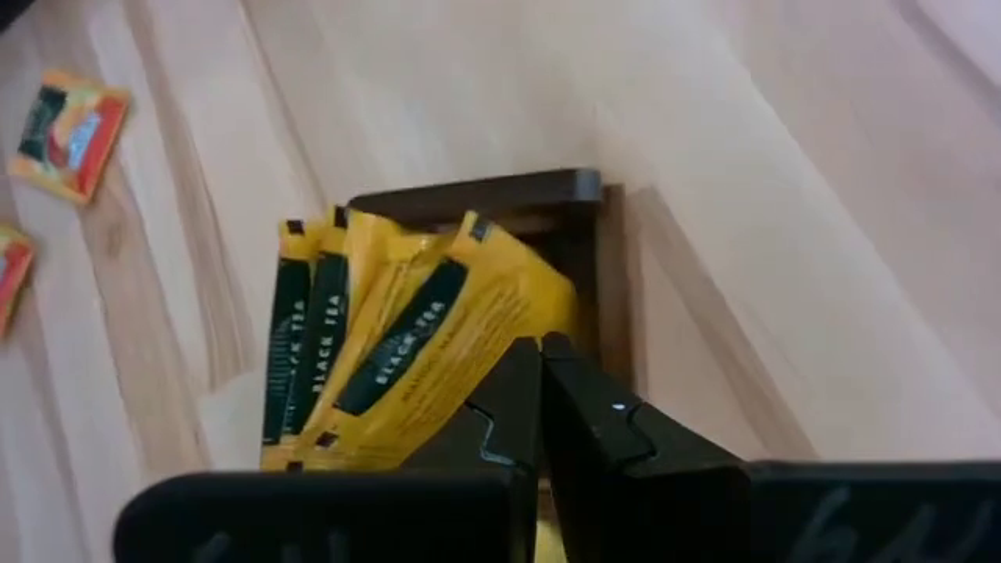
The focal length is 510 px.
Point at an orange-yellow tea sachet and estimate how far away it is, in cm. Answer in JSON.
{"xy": [78, 108], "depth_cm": 28.0}
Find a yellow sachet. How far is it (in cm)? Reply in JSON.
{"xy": [491, 297], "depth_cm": 11.8}
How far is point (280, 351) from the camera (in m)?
0.122
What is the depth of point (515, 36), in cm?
19.9
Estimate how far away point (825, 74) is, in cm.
16.1
